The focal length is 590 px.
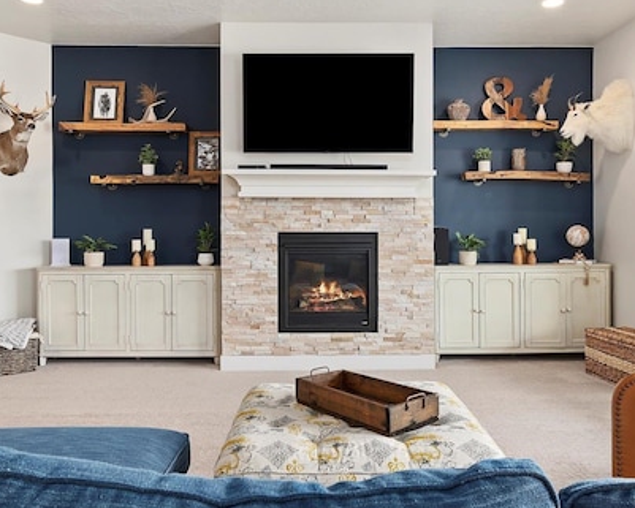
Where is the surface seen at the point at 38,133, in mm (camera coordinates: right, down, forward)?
(-2427, -1053, 5160)

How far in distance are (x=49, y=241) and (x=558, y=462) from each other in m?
4.47

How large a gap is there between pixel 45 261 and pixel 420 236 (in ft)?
10.8

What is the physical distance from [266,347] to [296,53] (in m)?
2.37

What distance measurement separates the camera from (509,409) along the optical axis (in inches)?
142

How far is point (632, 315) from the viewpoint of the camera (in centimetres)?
463

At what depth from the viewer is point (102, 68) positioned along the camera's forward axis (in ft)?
17.2

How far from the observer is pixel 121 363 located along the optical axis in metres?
4.97

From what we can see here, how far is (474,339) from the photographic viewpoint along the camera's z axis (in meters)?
4.91

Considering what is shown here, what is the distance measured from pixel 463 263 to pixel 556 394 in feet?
4.85

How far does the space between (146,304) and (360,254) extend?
1.81 meters

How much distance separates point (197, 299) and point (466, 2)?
3.11 metres

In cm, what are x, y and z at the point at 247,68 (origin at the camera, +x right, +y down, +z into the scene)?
(-54, -146, 460)

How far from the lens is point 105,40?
506cm

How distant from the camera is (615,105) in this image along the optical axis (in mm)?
4600

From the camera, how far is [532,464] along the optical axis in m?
0.63

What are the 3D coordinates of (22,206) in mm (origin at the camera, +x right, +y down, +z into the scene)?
(-2528, -412, 5109)

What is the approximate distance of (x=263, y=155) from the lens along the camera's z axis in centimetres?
476
